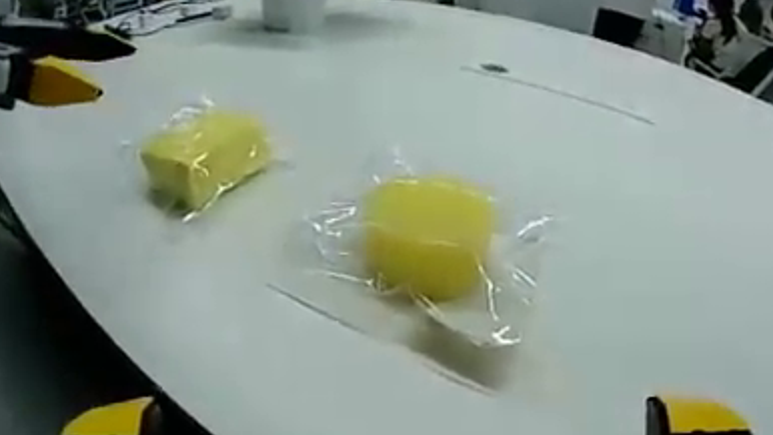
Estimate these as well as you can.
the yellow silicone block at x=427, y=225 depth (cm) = 23
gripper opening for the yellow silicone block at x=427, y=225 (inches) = 3
